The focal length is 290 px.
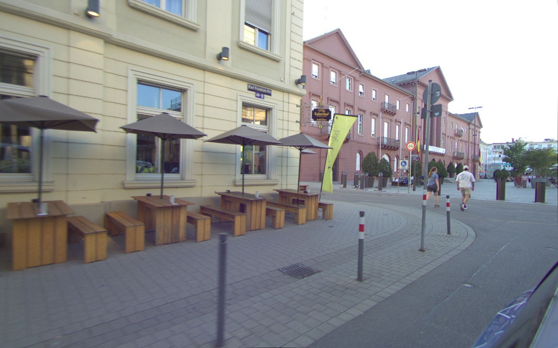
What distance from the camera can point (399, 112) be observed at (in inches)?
1842

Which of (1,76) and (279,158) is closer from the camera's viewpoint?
(1,76)

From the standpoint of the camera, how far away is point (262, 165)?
9.84m

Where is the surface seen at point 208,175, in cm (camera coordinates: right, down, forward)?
(-180, 13, 776)

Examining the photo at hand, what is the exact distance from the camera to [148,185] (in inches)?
261

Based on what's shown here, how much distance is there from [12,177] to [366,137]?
39107 mm

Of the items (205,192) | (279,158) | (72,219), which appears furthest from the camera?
(279,158)

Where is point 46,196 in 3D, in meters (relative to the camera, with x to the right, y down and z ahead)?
(-4.24, 0.47, 5.34)

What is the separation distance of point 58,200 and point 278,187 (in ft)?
19.2

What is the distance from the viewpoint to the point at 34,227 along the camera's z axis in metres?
4.13

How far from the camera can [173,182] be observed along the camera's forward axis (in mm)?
7020

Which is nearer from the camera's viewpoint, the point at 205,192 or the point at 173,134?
the point at 173,134

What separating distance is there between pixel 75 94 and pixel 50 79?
430 mm

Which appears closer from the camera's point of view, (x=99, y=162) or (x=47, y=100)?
(x=47, y=100)

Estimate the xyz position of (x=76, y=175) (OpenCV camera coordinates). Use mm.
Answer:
(-3902, 84, 5669)

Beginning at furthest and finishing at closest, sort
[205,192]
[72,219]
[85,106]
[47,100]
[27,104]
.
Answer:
[205,192] → [85,106] → [72,219] → [47,100] → [27,104]

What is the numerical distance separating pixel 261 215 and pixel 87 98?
5.12 metres

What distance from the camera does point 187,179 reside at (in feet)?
24.1

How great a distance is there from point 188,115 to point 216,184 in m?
1.90

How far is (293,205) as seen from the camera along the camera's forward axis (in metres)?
9.58

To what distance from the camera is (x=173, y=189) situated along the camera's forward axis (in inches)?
280

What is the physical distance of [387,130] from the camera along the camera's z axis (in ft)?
146

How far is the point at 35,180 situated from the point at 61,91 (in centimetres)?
168
